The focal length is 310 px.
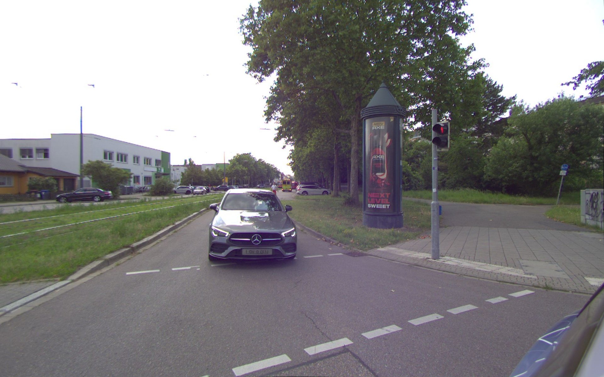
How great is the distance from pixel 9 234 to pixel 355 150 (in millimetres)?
16046

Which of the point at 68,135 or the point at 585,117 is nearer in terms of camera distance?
the point at 585,117

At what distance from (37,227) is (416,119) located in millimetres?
17392

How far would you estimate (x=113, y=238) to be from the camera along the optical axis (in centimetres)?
806

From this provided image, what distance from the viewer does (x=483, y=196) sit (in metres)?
25.3

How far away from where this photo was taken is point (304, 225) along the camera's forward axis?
11773 mm

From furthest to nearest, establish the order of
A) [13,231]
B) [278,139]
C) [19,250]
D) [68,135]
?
[68,135]
[278,139]
[13,231]
[19,250]

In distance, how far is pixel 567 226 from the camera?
11.5m

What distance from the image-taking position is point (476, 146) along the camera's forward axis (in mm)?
42246

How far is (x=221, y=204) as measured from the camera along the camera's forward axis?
7.21m

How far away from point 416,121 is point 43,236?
1661 cm

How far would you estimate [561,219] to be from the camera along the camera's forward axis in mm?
13851

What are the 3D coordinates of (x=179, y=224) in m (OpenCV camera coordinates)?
(-4.29, 1.38, 11.27)

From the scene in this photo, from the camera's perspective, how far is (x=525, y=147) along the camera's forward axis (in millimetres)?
27461

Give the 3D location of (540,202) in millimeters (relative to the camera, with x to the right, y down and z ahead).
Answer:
(18251, 1280, 23445)

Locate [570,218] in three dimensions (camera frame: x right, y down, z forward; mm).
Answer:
(11771, 1385, 13485)

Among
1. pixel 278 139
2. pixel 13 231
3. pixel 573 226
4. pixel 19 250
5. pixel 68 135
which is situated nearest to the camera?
pixel 19 250

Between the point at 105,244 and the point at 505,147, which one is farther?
the point at 505,147

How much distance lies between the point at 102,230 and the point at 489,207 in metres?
20.9

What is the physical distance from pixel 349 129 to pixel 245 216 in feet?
52.8

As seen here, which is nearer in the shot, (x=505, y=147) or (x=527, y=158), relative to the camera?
(x=527, y=158)

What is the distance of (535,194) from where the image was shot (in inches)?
1144

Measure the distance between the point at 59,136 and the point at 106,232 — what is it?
51153 millimetres
